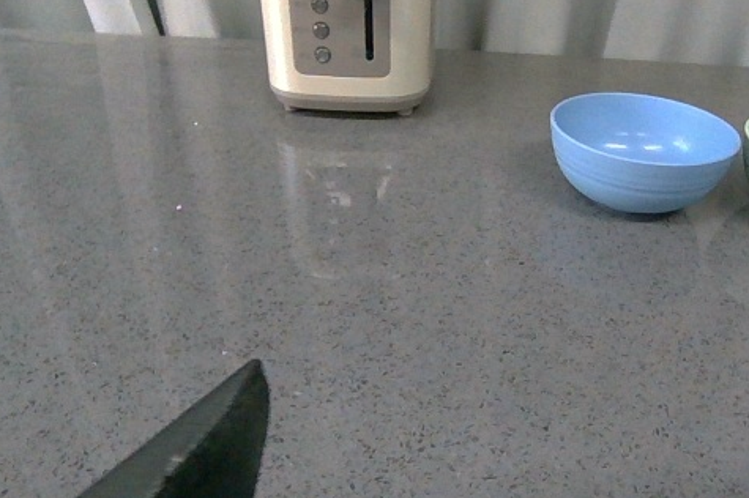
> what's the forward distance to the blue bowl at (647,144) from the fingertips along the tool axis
39.8 centimetres
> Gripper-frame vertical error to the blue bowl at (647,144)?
10.6 centimetres down
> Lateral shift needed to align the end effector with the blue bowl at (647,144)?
14.9 centimetres right
